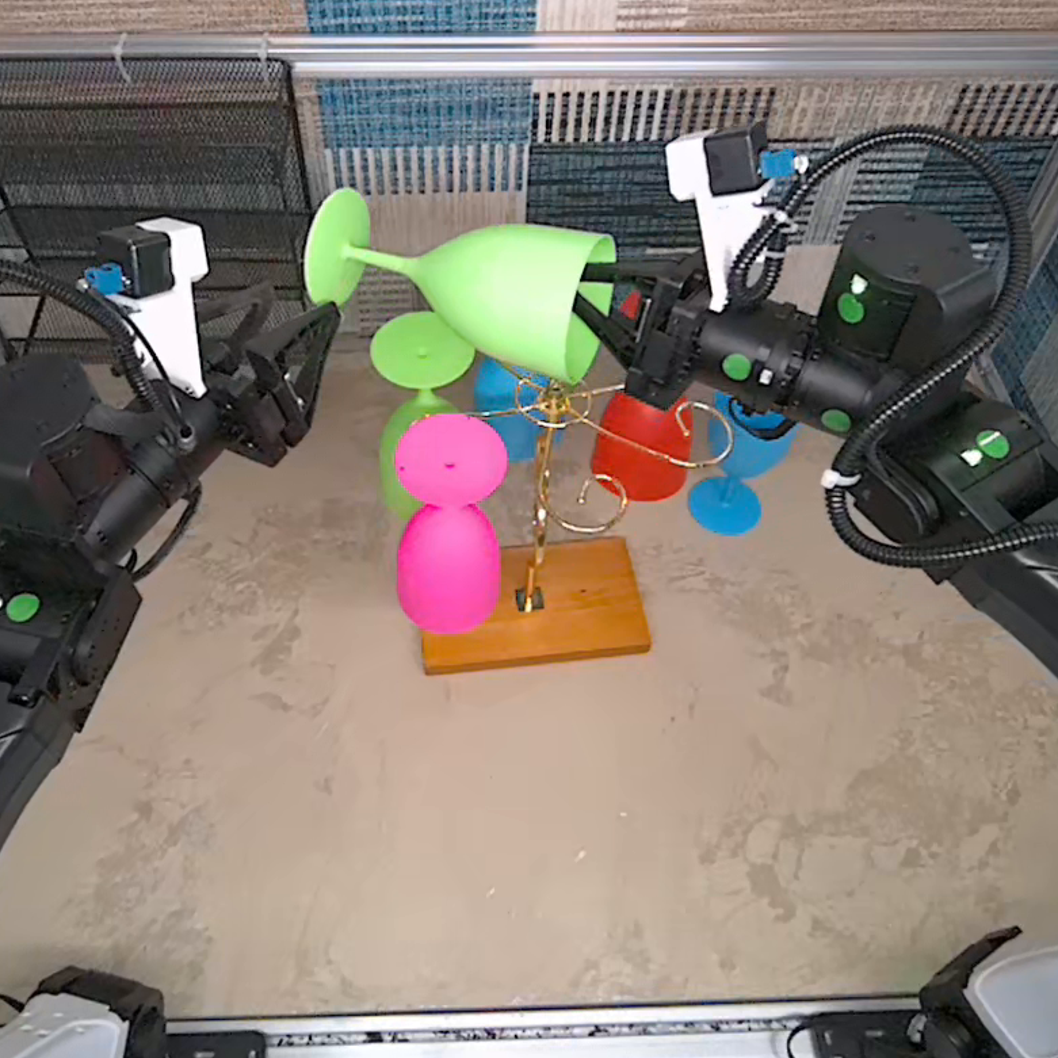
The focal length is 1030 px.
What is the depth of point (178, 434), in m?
0.56
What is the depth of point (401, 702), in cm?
94.3
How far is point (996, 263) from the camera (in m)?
1.19
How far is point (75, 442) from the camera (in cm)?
47.5
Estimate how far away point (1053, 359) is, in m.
1.14
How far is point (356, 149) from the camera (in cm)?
107.0
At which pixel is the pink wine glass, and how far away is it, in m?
(451, 462), 0.685 m
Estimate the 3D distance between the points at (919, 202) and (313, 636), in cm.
80.4
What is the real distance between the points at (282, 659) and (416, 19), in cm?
61.2
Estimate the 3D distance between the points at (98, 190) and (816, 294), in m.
0.83
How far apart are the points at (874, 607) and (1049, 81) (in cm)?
54.9
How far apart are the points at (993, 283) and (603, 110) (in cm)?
63.8
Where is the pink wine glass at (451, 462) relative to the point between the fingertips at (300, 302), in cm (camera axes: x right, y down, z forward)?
9.5, 10.1, 4.3
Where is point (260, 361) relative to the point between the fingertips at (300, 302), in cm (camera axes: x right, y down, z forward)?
-0.9, 4.3, -8.0
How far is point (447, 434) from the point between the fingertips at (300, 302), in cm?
13.7
